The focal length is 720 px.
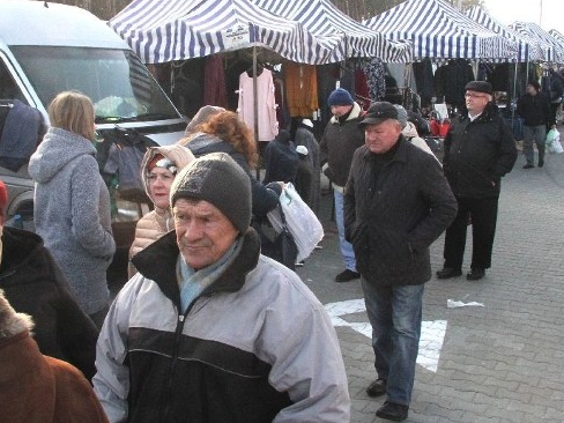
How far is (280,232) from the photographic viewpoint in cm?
384

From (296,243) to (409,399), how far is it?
133 centimetres

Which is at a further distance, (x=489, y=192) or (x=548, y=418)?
(x=489, y=192)

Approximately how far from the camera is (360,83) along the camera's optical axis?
13.3 m

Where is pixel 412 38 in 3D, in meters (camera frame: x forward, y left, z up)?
(14.55, -2.64, 3.51)

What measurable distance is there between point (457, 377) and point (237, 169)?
3348 millimetres

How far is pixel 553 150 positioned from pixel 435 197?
47.8 ft

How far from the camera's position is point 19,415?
129 centimetres

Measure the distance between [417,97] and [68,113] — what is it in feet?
43.3

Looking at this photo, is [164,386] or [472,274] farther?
[472,274]

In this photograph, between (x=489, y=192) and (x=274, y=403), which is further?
(x=489, y=192)

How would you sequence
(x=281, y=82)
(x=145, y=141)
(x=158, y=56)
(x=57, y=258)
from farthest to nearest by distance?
(x=281, y=82) → (x=158, y=56) → (x=145, y=141) → (x=57, y=258)

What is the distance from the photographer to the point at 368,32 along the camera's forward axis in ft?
40.5

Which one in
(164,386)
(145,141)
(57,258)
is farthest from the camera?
(145,141)

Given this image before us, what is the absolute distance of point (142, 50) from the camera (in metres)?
8.83

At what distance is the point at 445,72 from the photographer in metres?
17.4

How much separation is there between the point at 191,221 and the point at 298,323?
1.48 feet

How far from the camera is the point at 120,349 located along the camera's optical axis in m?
2.29

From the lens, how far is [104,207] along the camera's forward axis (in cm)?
397

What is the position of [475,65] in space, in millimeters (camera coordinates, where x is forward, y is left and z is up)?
(17476, -4700, 3557)

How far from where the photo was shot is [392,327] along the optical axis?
14.5 feet

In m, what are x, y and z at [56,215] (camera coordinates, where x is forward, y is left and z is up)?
(3.90, 1.23, -0.02)

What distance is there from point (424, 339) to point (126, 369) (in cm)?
388
